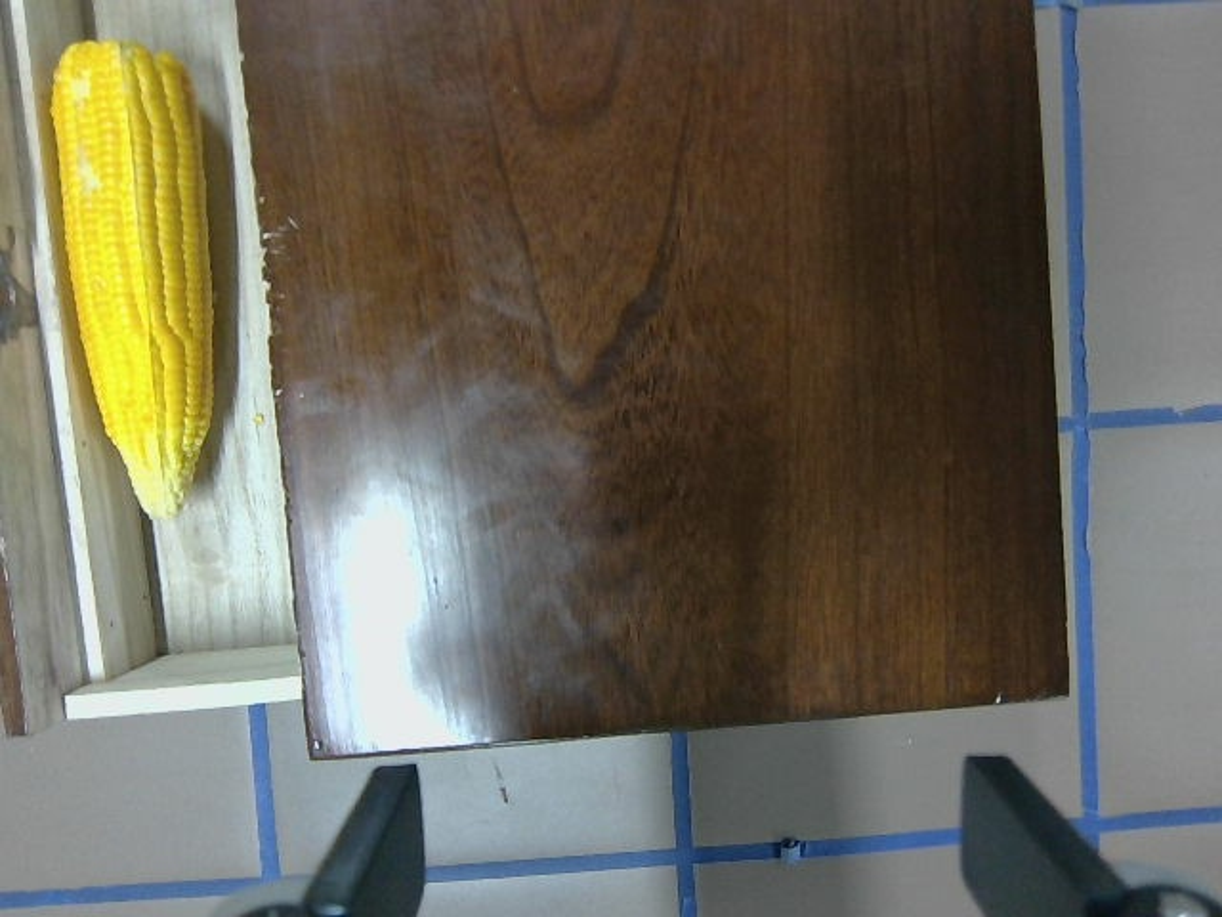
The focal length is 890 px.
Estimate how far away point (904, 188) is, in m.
0.279
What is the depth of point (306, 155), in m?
0.275
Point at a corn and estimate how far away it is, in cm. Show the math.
Position in the image: (125, 113)
Edge pixels: (117, 42), (168, 513)
Span in pixels = √((168 − 117)² + (513 − 42)²) = 474 px
Actual span ≈ 19.2 cm
Depth = focal length × actual span ÷ span in pixels = 890 × 19.2 ÷ 474 = 36.1 cm
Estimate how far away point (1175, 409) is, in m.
0.520
